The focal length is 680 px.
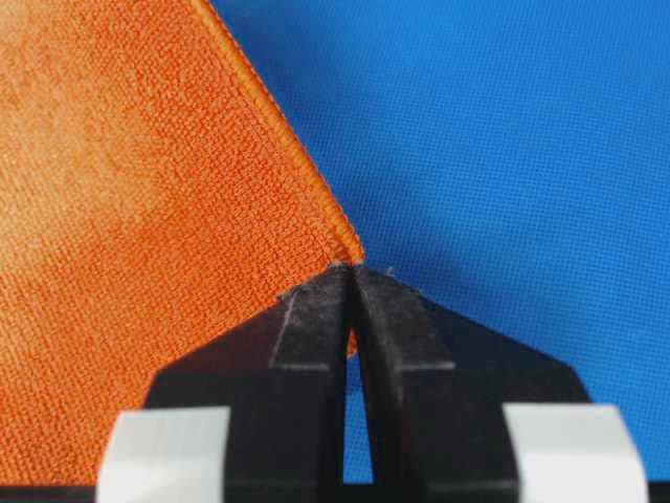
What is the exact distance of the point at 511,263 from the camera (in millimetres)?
173

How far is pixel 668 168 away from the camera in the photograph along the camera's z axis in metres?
0.175

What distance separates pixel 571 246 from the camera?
172 millimetres

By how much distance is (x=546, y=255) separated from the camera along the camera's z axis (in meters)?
0.172
